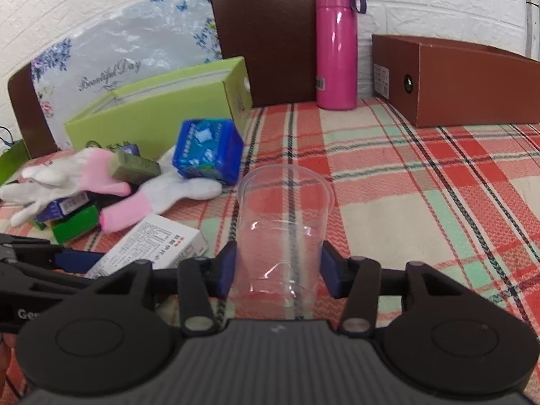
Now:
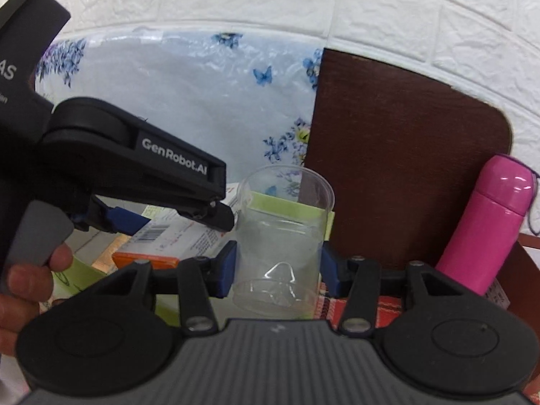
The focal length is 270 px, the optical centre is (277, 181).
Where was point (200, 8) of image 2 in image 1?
out of view
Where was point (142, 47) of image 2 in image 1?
[112, 21]
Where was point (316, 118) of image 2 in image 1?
[216, 15]
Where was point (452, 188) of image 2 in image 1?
[308, 19]
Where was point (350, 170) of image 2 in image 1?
[243, 32]
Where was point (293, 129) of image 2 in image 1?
[206, 25]
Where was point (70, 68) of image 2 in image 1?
[63, 58]
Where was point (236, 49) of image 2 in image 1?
[165, 0]
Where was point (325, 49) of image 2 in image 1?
out of view
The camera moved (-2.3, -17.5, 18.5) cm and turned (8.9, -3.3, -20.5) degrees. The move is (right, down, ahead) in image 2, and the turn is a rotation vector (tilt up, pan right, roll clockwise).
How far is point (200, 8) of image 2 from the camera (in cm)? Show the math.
Match in image 1: out of view, so can't triangulate
Estimated depth ≈ 24.5 cm
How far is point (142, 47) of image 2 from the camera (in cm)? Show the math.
Match in image 1: (112, 21)
Lens distortion: too large to triangulate
Estimated depth ≈ 25.2 cm
